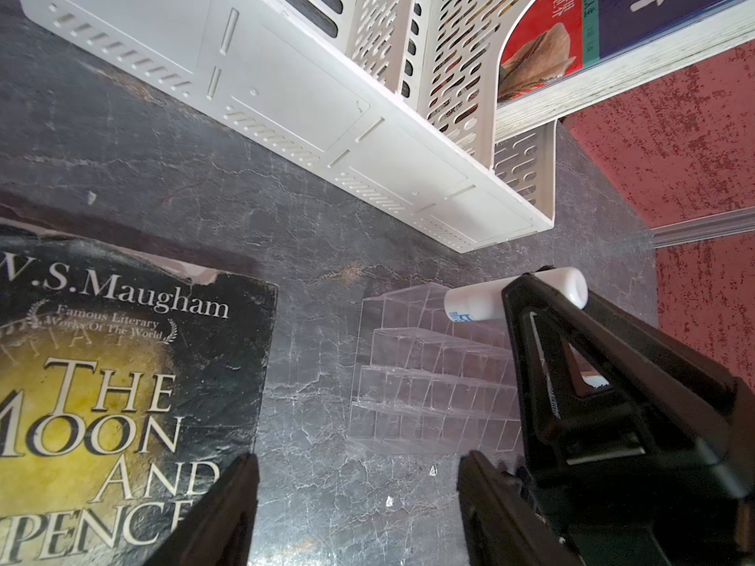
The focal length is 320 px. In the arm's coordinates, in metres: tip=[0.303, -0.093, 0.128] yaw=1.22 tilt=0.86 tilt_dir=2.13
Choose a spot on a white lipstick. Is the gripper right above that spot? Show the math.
White lipstick: pixel (478, 301)
Going straight down, the gripper lands at: (256, 414)
Error right in the image ≈ 0.090 m
Error up in the image ≈ 0.054 m
Image right, in the arm's axes = (cos(yaw), sin(yaw)) = (cos(1.22), sin(1.22)) = (0.344, 0.939)
Image up, in the arm's axes = (-sin(yaw), cos(yaw)) = (-0.939, 0.344)
Move = error right × image right + error up × image up = 0.090 × (0.344, 0.939) + 0.054 × (-0.939, 0.344) = (-0.020, 0.103) m
Target = tip + move = (0.303, -0.093) + (-0.020, 0.103) = (0.283, 0.010) m
Distance to move = √((-0.020)² + 0.103²) = 0.105 m
Lined up (within 0.02 m)? 0.105 ≥ 0.02, so no
